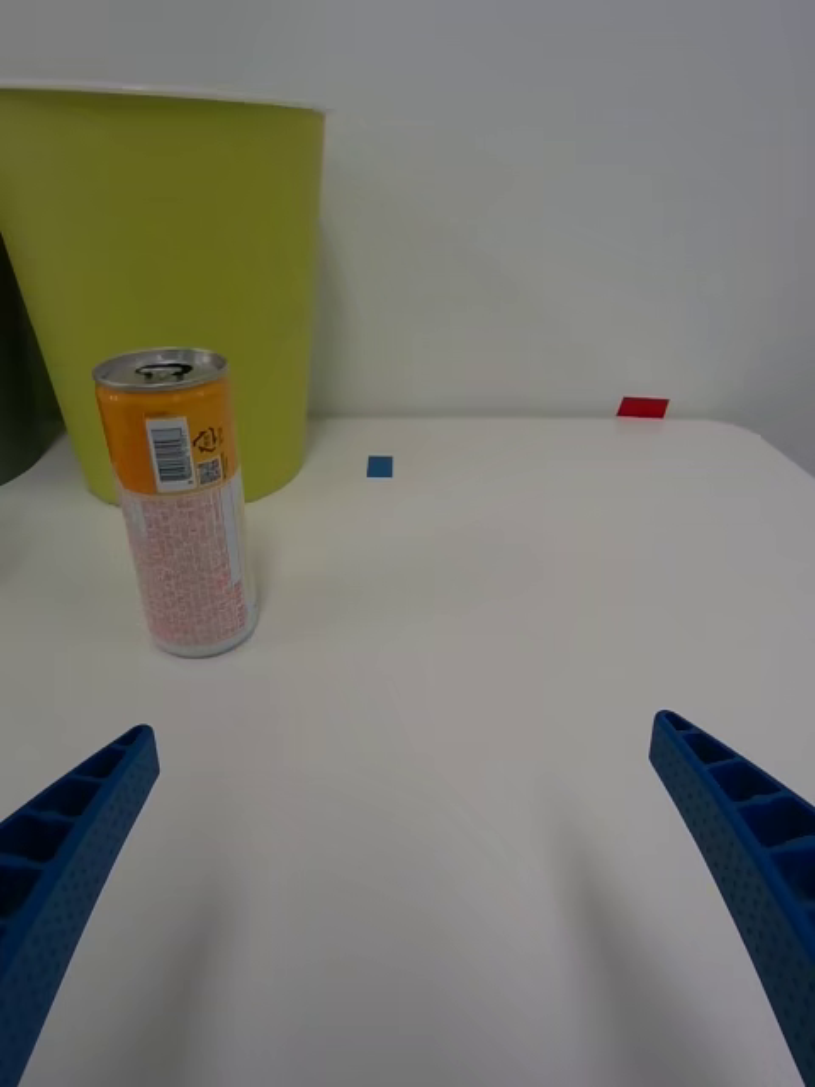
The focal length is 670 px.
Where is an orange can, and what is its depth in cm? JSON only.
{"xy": [175, 500], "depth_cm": 26.8}
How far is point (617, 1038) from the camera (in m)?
0.184
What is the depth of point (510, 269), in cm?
53.7
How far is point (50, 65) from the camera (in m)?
0.447
